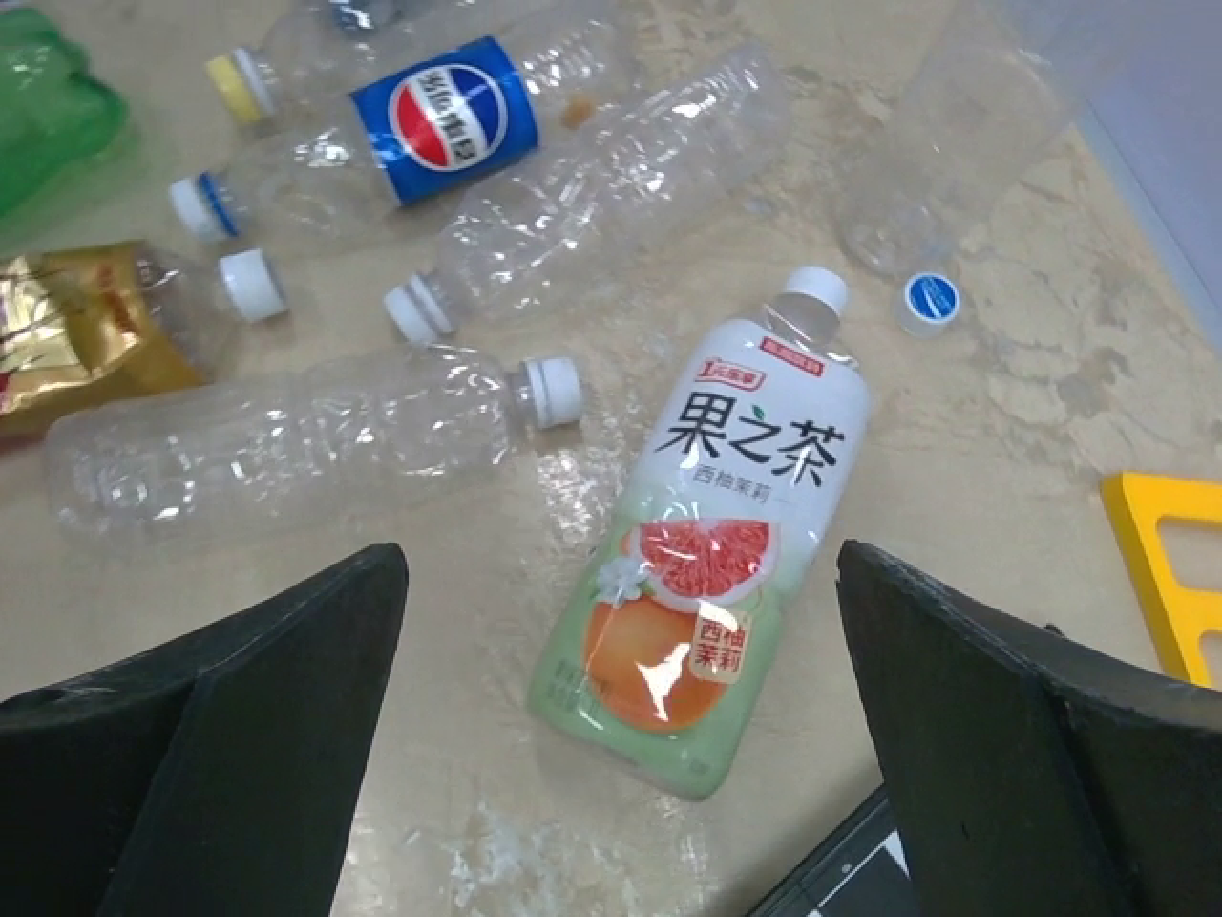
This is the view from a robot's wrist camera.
Prompt: I'd like to know the width of the white cap @ [927, 306].
Response: 3.2 centimetres

Prompt: Work out how far the bottle @ [652, 669] is from the camera's viewpoint.
Response: 25.4 centimetres

Prompt: Where along the depth axis is the white cap @ [927, 306], counting from the camera?
Response: 37.8 centimetres

Prompt: Compute the norm of the vector from the white cap @ [927, 306] to the bottle @ [652, 669].
Response: 24.2 centimetres

